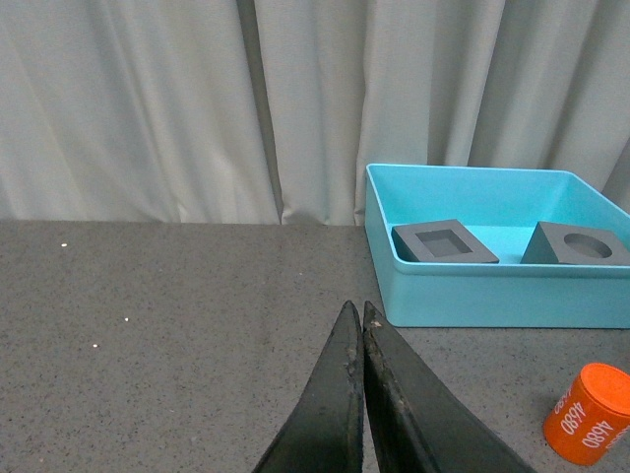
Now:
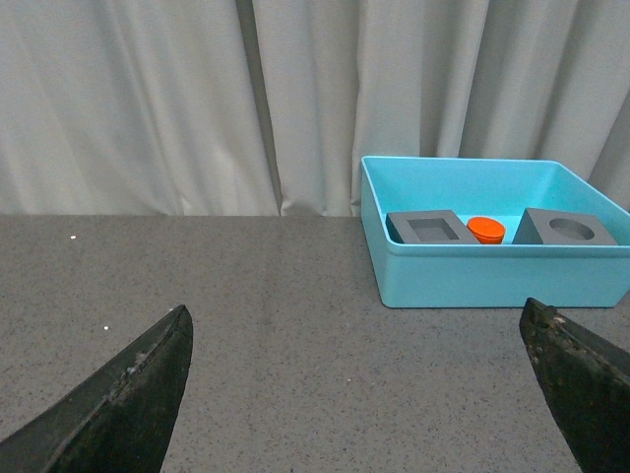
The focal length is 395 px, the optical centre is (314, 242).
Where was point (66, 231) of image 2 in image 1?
[57, 238]
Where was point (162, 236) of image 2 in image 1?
[157, 245]
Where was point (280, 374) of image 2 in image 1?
[278, 401]
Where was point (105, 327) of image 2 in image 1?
[94, 345]
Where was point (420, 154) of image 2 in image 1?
[428, 161]
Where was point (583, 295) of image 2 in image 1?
[600, 316]
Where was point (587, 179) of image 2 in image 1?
[601, 190]
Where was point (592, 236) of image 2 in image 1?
[609, 253]
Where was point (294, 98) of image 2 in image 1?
[297, 102]
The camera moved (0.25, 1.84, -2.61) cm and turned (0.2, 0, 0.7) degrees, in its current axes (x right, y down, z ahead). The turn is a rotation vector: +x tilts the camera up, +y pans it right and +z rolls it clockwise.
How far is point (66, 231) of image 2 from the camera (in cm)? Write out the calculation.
In image 1: (57, 238)
Lens distortion: small
Without the rotation = (57, 238) rotated by (-0.2, 0, -0.7) degrees = (57, 243)
Disparity in y = 243 − 231 = 12 px
Pixels from centre = 243 − 242 = 1 px
Depth = (focal length × move down − pixels from centre × move ahead) ÷ disparity = (395 × 1.84 − 1 × (-2.61)) ÷ 12 = (726.8 − (-2.61)) ÷ 12 = 729.41 ÷ 12 = 60.8 cm
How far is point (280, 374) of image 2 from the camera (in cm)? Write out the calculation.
In image 1: (278, 401)
Lens distortion: small
Without the rotation = (278, 401) rotated by (-0.2, 0, -0.7) degrees = (280, 403)
Disparity in y = 403 − 374 = 29 px
Pixels from centre = 403 − 242 = 161 px
Depth = (focal length × move down − pixels from centre × move ahead) ÷ disparity = (395 × 1.84 − 161 × (-2.61)) ÷ 29 = (726.8 − (-420.21)) ÷ 29 = 1147.01 ÷ 29 = 39.6 cm
